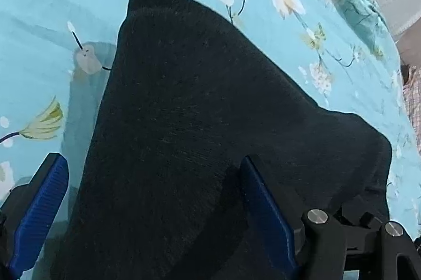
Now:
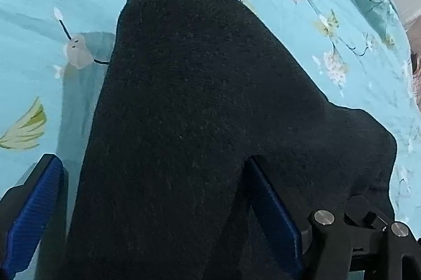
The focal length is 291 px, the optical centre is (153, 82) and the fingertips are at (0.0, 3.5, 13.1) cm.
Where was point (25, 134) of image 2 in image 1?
[45, 126]
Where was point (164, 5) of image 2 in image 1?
[152, 20]
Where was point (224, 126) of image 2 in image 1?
[214, 129]
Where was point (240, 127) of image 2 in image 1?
[229, 130]
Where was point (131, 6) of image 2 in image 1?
[128, 21]
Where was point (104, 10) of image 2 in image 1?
[108, 24]
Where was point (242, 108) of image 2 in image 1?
[231, 114]
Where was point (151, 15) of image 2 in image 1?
[141, 28]
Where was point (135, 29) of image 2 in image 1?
[128, 41]
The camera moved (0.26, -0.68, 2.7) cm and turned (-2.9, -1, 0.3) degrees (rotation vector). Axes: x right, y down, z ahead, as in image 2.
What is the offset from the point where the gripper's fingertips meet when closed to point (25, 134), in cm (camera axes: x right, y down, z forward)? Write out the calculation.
Match in image 1: (45, 126)
Lens distortion: too large to triangulate
Depth by eye ≈ 12.0 cm
Right of the camera ≈ -5.7 cm
Down from the camera ≈ 2.3 cm
Offset = (right, down, depth) - fingertips = (-5.7, 2.3, 12.0) - (0.0, 3.5, 13.1) = (-5.7, -1.2, -1.1) cm
Between the fingers? no
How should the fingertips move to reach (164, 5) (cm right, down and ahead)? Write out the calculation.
Match in image 1: (152, 20)
Lens distortion: small
Without the rotation = (152, 20) rotated by (2.9, 1, -0.3) degrees = (157, 4)
Shift in x = 157 - 164 = -7 px, too small to triangulate
Depth by eye ≈ 11.5 cm
Right of the camera = (x - centre x) × depth / focal length = (164 - 153) × 11.5 / 291 = 0.4 cm
Down from the camera = (y - centre y) × depth / focal length = (5 - 82) × 11.5 / 291 = -3.0 cm
Offset = (right, down, depth) - fingertips = (0.4, -3.0, 11.5) - (0.0, 3.5, 13.1) = (0.4, -6.5, -1.6) cm
Between the fingers? no
